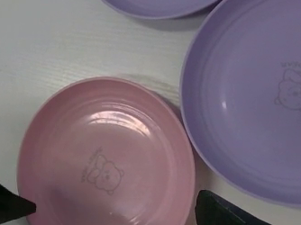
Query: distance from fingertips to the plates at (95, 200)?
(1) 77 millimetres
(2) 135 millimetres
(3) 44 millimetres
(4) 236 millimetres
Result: (4)
